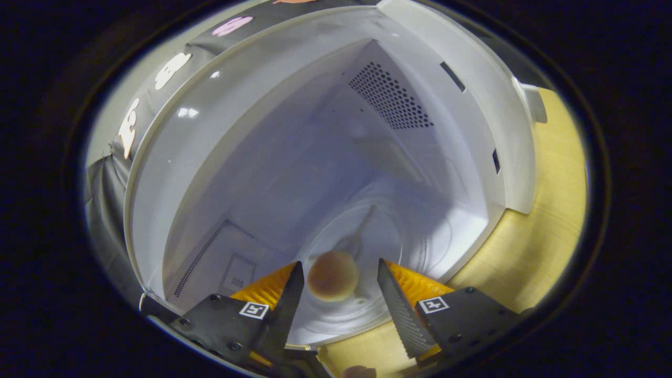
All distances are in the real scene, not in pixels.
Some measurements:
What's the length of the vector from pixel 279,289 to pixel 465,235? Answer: Just about 0.167 m.
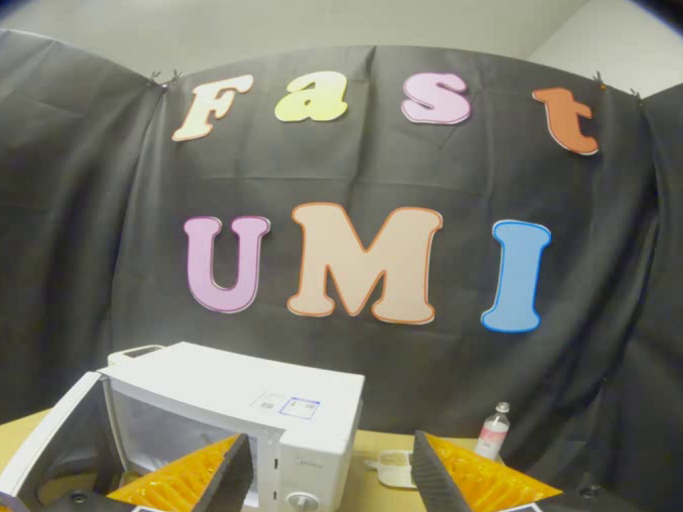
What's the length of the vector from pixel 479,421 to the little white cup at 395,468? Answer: Just about 0.316 m.
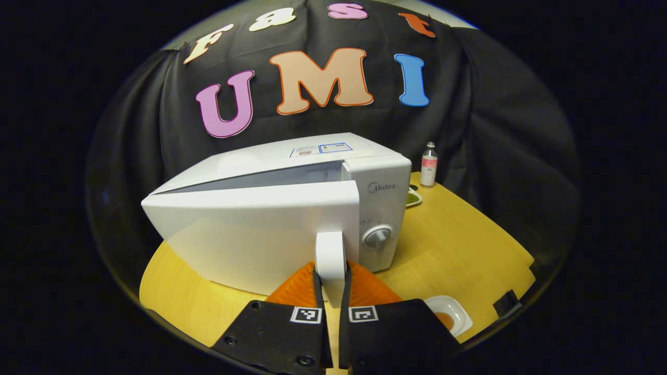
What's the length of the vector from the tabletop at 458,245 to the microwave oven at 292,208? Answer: Just about 0.396 m.
